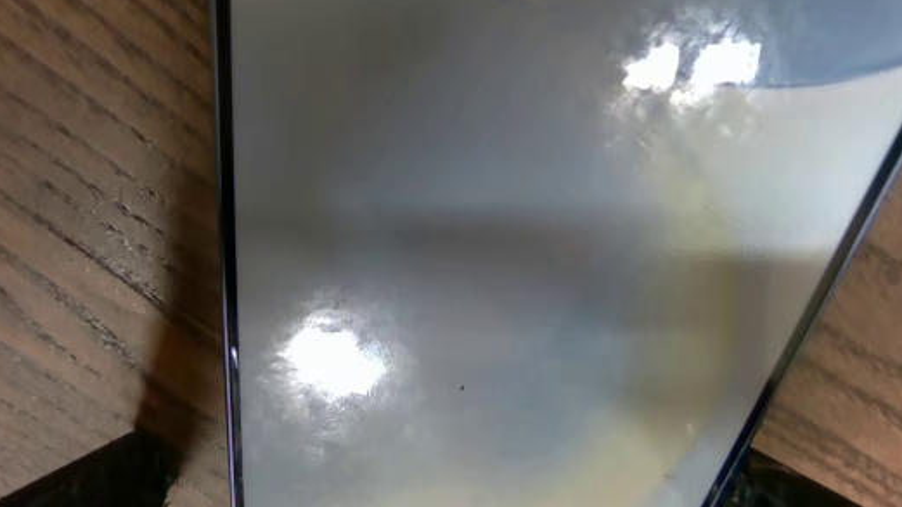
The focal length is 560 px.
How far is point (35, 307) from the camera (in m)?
0.083
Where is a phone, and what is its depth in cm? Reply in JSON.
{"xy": [561, 149], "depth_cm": 7.1}
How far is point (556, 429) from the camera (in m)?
0.091
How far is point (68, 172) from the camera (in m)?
0.073
